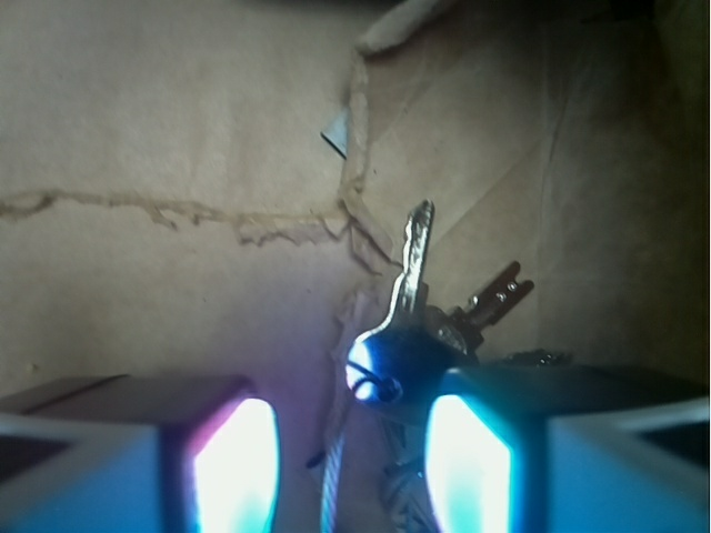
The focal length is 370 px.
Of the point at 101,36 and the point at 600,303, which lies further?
the point at 600,303

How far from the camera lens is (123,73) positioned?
2.84 inches

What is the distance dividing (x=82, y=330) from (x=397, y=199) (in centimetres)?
7.4

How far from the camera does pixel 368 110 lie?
0.266 ft

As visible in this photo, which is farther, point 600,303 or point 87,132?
point 600,303

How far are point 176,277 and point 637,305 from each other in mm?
109

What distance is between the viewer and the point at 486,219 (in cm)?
9.2

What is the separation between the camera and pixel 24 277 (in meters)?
0.07

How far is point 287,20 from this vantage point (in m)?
0.08

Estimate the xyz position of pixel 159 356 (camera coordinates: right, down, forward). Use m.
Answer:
(-0.038, 0.018, 0.077)

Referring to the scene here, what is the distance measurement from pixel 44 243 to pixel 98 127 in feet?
0.09

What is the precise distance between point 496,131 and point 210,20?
0.07 m

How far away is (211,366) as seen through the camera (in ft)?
0.26

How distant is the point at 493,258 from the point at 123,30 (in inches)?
3.92

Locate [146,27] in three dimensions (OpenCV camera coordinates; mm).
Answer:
(-41, -52, 73)

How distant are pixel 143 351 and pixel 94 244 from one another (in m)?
0.02

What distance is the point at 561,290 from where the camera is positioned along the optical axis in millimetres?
95

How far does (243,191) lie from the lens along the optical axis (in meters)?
0.08

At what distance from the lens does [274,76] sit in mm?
80

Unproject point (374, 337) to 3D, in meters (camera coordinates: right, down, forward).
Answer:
(0.009, 0.015, 0.087)
